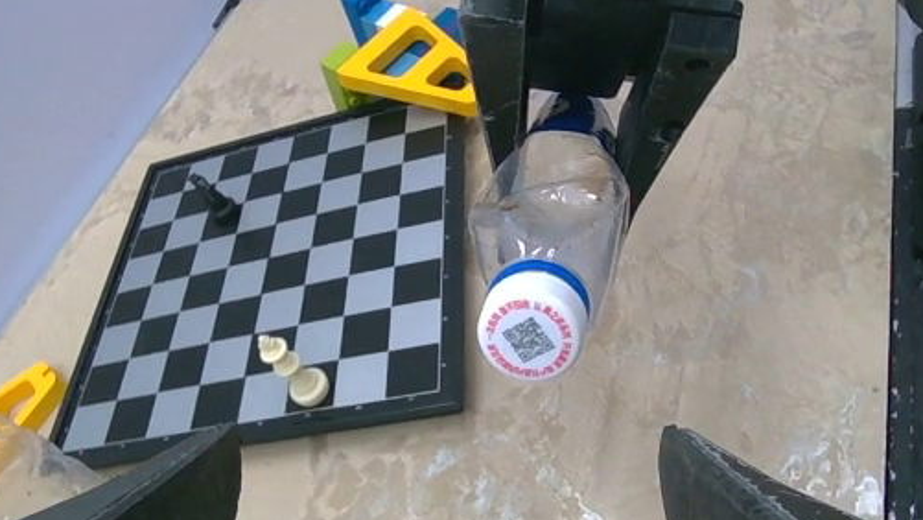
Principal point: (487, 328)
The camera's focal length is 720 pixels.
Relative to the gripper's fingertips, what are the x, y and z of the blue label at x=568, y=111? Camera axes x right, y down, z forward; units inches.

(1.6, -4.3, 5.4)

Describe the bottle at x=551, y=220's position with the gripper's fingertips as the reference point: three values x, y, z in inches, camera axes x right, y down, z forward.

(1.1, -2.3, 3.0)

